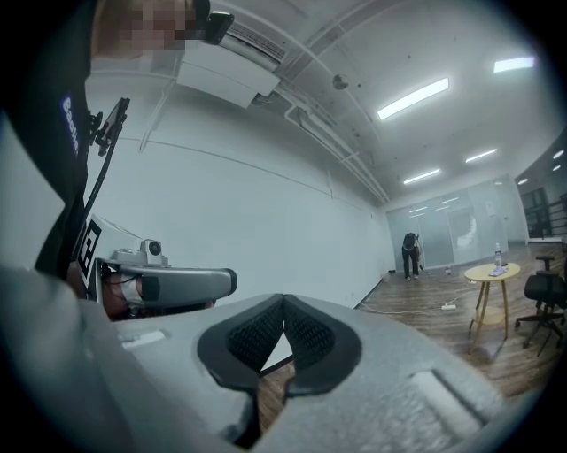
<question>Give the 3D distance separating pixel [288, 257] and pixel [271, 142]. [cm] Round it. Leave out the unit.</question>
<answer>141</answer>
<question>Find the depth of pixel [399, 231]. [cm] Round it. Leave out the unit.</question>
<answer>393</answer>
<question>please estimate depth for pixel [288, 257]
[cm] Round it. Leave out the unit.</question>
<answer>134</answer>
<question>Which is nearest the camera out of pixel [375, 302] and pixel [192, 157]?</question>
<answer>pixel [192, 157]</answer>
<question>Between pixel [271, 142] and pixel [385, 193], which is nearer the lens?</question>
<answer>pixel [271, 142]</answer>
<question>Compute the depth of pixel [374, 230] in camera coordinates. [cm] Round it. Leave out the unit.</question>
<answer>357</answer>
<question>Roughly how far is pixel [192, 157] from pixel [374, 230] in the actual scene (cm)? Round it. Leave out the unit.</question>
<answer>437</answer>
